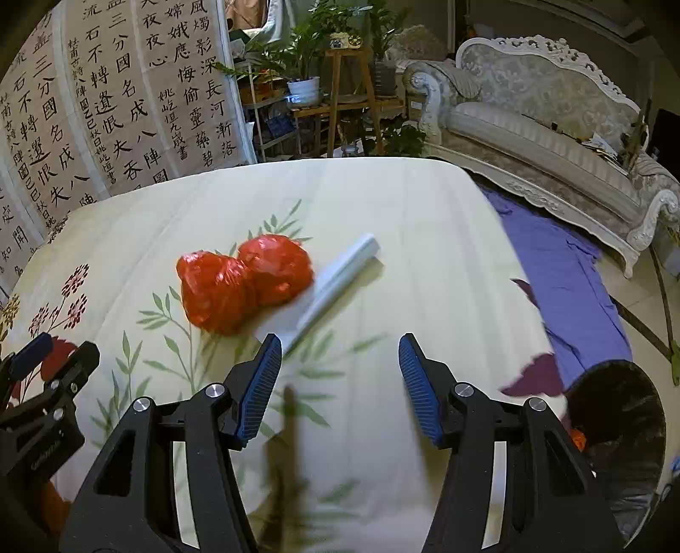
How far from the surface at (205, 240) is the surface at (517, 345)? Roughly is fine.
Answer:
approximately 24 cm
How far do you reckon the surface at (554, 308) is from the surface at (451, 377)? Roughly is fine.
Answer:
approximately 108 cm
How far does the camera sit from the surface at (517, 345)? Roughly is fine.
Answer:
approximately 12 cm
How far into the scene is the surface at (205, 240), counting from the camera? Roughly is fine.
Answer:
approximately 20 cm
